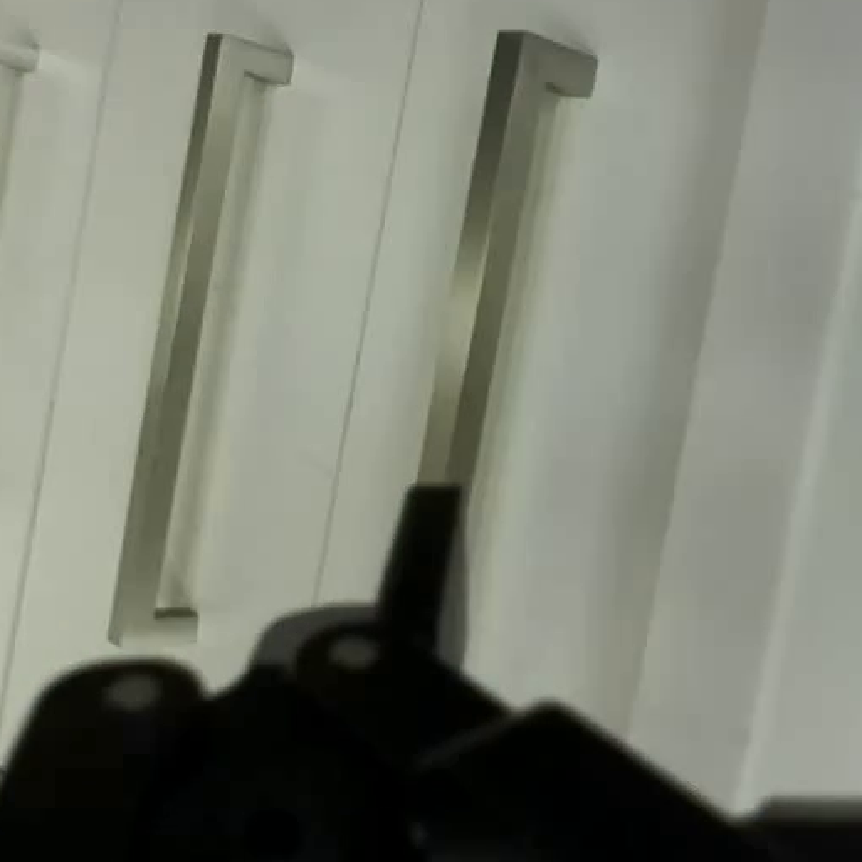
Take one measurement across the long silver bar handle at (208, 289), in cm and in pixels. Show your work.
Physical span ≈ 24.0 cm
Opposite edges: (149, 634), (251, 42)
Span in the image = √((251 − 149)² + (634 − 42)²) = 601 px
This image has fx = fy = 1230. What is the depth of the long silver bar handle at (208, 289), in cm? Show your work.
Distance from the camera = focal length × physical span ÷ span in the image = 1230 × 24.0 ÷ 601 = 49.1 cm
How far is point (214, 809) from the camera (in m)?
0.110
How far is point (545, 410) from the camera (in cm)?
38.0
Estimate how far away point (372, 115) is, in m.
0.457
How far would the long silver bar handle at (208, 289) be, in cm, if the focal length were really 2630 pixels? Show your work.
Distance from the camera = focal length × physical span ÷ span in the image = 2630 × 24.0 ÷ 601 = 105.0 cm
